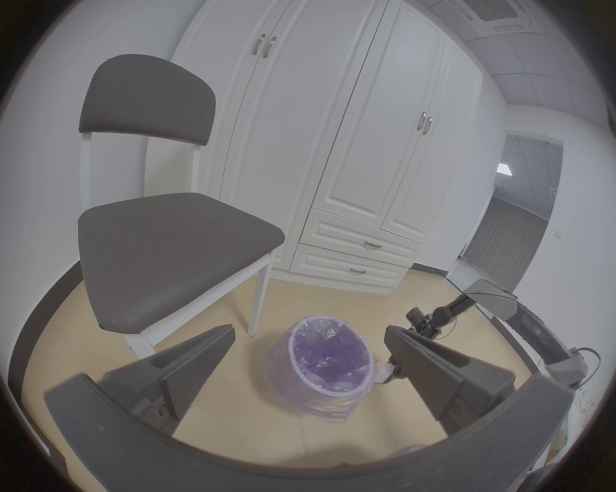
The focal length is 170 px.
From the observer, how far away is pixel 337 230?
2.669 feet

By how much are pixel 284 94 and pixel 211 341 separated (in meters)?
0.765

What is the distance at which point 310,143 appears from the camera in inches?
23.89

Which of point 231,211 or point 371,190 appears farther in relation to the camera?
point 371,190

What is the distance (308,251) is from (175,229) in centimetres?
65.1

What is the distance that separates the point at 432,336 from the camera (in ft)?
1.344

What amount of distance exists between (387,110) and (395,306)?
1.159 meters

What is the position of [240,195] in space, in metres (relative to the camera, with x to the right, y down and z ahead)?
(-0.286, -0.219, 0.665)

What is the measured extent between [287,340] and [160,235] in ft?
1.140

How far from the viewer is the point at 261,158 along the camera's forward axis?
0.607 meters

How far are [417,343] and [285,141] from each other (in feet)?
2.347

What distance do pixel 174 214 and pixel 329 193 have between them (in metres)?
0.599

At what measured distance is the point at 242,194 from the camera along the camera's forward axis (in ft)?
2.176

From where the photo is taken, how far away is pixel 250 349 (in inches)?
20.38

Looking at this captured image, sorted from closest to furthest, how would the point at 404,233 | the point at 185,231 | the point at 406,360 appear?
the point at 406,360 < the point at 185,231 < the point at 404,233

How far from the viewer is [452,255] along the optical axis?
1912 millimetres

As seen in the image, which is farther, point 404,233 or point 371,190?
point 404,233

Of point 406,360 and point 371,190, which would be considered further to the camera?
point 371,190

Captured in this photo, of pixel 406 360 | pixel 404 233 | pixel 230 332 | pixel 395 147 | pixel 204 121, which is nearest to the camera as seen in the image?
pixel 406 360

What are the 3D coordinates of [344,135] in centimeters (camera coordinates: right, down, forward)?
(15.1, -46.4, 60.6)

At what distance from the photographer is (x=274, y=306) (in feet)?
2.452

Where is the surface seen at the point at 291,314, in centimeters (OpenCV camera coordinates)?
(-7.5, 31.3, 73.7)

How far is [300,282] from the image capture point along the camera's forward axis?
0.952 metres
